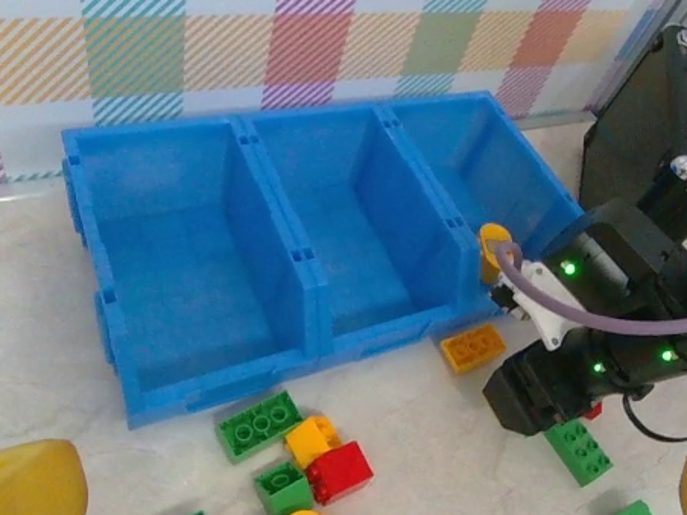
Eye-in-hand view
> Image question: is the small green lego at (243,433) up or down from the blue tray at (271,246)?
Down
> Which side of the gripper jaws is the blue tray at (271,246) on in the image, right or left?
Left
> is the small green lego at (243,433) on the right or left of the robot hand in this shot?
Left
